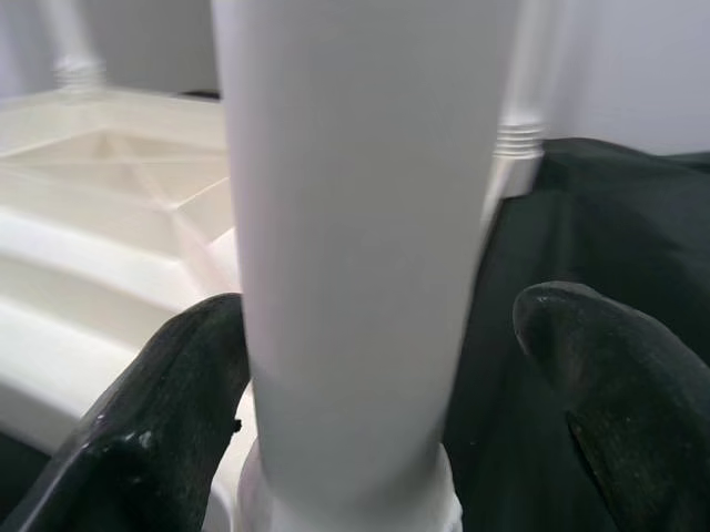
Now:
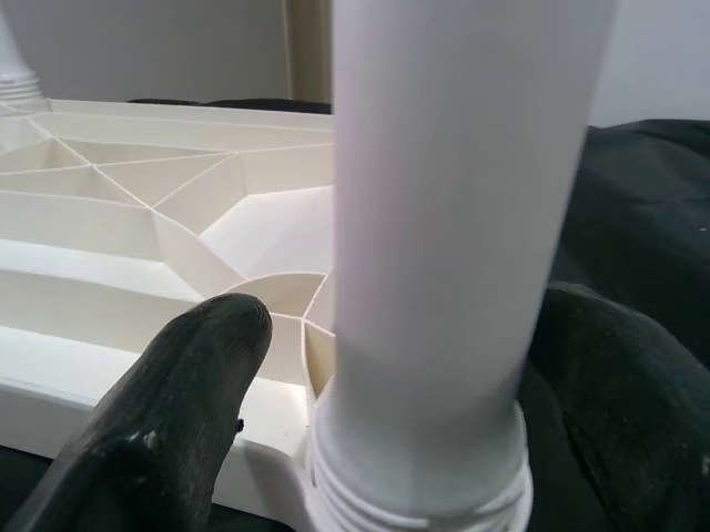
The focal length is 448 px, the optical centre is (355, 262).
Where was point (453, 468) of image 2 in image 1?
out of view
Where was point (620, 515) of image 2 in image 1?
on the gripper
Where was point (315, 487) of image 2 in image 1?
out of view
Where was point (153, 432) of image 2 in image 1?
on the gripper
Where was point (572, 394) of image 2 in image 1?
on the gripper
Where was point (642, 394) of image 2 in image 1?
on the gripper
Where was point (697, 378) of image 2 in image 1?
on the gripper
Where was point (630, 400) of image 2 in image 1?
on the gripper
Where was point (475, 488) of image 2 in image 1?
out of view
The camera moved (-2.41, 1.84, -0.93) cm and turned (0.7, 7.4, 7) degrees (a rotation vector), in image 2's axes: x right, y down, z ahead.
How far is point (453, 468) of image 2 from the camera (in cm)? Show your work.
Same point in image 1: out of view, so can't triangulate
Depth by eye ≈ 8.1 cm
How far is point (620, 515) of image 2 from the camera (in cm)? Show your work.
Same point in image 1: it moves with the camera, so can't triangulate
Depth by eye ≈ 6.4 cm
